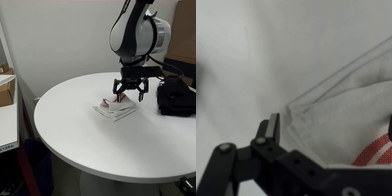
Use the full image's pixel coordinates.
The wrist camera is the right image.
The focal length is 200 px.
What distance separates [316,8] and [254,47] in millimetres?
67

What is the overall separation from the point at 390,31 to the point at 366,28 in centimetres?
2.2

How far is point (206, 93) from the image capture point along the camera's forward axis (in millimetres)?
207

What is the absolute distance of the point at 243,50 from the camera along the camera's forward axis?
0.190 metres

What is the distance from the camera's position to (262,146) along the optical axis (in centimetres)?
11.2

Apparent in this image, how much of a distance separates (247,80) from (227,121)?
5.3cm

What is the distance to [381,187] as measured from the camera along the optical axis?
0.279 feet

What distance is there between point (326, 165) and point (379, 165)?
4.7 cm

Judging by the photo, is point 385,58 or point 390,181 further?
point 385,58

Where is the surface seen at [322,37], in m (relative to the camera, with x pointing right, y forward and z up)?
(0.026, 0.183, 0.056)

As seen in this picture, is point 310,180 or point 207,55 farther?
point 207,55

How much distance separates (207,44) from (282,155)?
14.4cm

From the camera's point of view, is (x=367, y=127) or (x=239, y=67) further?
(x=239, y=67)

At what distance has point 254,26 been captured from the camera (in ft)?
0.599

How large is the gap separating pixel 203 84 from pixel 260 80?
5.9cm

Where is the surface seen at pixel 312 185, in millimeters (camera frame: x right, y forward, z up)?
(7, 78, -34)

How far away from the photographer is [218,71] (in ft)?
0.651

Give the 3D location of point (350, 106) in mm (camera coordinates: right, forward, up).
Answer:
(49, 170, -8)

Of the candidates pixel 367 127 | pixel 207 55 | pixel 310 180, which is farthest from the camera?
pixel 207 55

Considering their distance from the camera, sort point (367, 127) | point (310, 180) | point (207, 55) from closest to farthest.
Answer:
1. point (310, 180)
2. point (367, 127)
3. point (207, 55)

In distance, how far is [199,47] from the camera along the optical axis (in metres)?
0.191

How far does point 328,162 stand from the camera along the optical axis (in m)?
0.190

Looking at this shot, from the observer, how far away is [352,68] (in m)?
0.183
